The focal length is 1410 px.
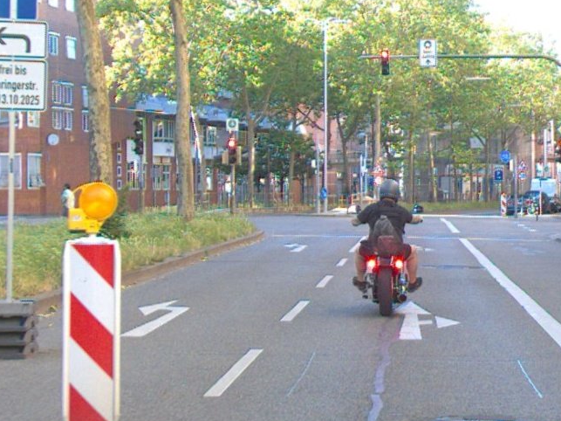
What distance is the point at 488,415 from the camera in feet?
32.6

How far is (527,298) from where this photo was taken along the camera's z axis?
20960mm

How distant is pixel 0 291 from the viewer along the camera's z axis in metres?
17.9

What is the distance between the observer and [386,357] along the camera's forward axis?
13.2 meters

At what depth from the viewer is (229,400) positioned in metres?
10.8

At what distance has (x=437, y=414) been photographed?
9.89m

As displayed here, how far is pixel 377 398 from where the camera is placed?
1075cm

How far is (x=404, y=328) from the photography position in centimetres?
1623

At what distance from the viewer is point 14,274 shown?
18576 millimetres
